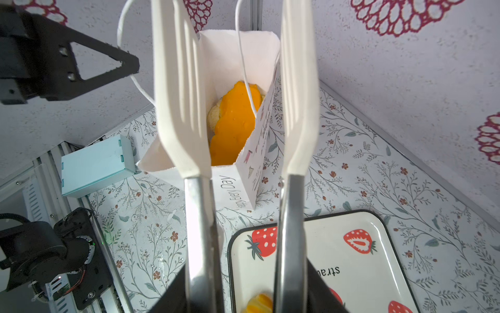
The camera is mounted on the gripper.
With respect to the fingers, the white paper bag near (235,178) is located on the left.
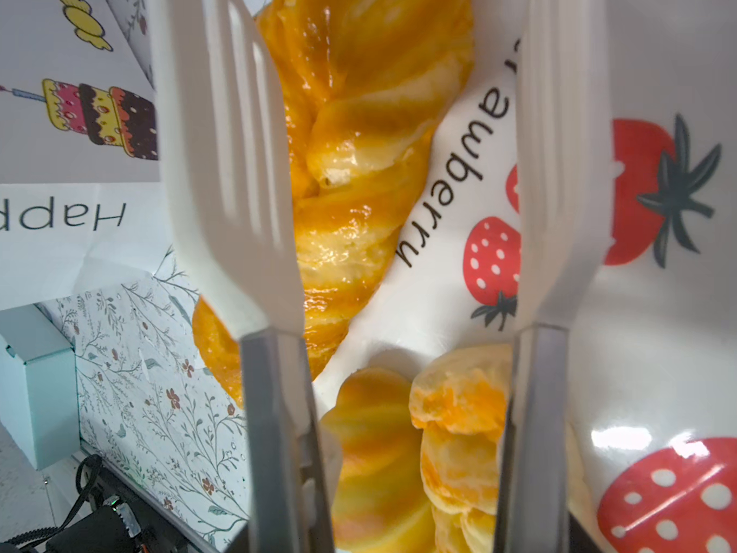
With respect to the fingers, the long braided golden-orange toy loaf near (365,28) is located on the left.
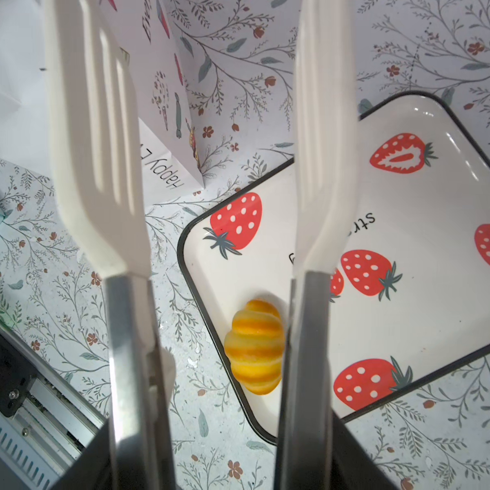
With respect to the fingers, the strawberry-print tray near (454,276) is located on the right.
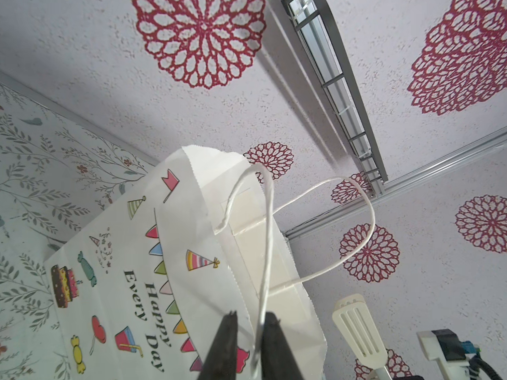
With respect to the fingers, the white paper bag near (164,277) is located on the left.
